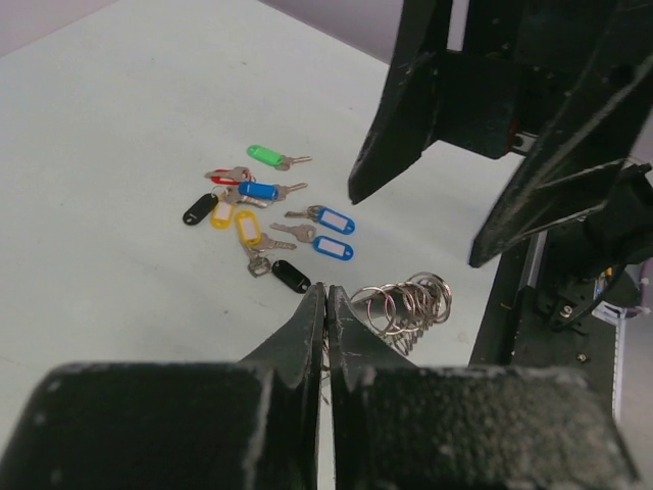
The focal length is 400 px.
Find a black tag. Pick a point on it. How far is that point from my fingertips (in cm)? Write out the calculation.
Where the fingertips would meet: at (325, 295), depth: about 14.9 cm
Black tag: at (205, 204), depth: about 45.2 cm
Ahead = object depth - fingertip depth = 45.2 - 14.9 = 30.3 cm
Right of the fingertips: about -14.0 cm
Down from the fingertips: about -6.7 cm
Straight-line distance = sqrt(ahead^2 + right^2 + down^2) = sqrt(30.3^2 + (-14.0)^2 + (-6.7)^2) = 34.0 cm
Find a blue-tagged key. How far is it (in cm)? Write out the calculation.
Pixel: (337, 249)
Opposite edges: (313, 241), (353, 254)
Span in pixels = sqrt((353 - 313)^2 + (254 - 241)^2) = 42 px
Physical span: about 4.8 cm
Distance from the camera = focal length * physical span / span in pixels = 400 * 4.8 / 42 = 45.7 cm
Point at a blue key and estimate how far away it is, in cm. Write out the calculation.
Pixel: (261, 191)
Opposite edges: (238, 187), (278, 193)
Span in pixels = sqrt((278 - 238)^2 + (193 - 187)^2) = 40 px
Physical span: about 4.8 cm
Distance from the camera = focal length * physical span / span in pixels = 400 * 4.8 / 40 = 48.0 cm
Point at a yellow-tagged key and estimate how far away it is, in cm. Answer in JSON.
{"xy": [246, 219], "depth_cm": 45.6}
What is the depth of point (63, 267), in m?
0.388
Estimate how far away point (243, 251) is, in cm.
43.8
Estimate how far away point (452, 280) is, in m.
0.476
